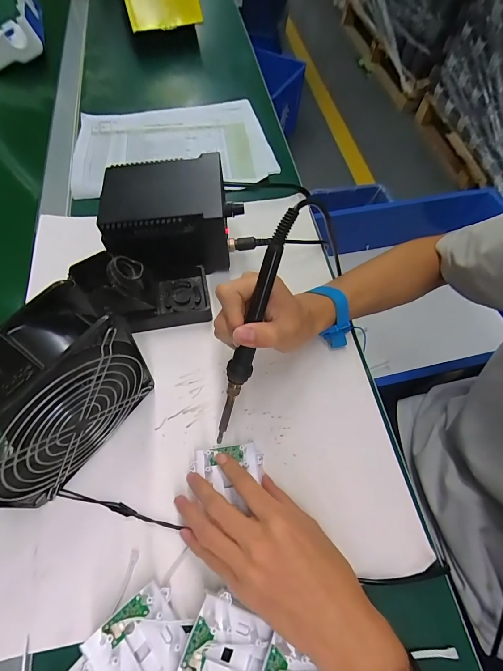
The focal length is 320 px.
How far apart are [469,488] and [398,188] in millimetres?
1389

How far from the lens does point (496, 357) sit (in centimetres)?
35.1

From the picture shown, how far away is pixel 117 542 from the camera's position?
27.2 centimetres

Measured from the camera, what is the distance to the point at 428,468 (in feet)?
1.434

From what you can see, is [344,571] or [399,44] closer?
[344,571]

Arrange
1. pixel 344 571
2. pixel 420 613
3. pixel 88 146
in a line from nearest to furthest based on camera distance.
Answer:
pixel 344 571 → pixel 420 613 → pixel 88 146

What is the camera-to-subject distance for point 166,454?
1.023 ft

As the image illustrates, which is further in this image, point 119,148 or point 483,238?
point 119,148

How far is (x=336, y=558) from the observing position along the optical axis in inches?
9.10

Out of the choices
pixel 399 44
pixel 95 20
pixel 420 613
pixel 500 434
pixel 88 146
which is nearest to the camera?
pixel 420 613

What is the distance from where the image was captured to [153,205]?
0.358m

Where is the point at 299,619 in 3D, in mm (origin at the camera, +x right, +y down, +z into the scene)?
(31, 190, 202)

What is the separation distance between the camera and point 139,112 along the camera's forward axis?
0.577 meters

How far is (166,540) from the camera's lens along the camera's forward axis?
27.4cm

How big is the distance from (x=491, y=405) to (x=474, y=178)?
50.28 inches

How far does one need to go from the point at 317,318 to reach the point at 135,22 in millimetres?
754

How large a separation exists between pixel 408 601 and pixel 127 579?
0.806 ft

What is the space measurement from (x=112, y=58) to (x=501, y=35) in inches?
49.68

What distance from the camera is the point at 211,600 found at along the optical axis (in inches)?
9.10

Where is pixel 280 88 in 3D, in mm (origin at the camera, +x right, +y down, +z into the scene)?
(106, -934, 1305)

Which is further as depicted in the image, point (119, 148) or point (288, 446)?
point (119, 148)

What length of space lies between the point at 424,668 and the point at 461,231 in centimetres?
42.3

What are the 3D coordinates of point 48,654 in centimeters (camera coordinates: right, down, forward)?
(-15.9, 25.0, 23.0)
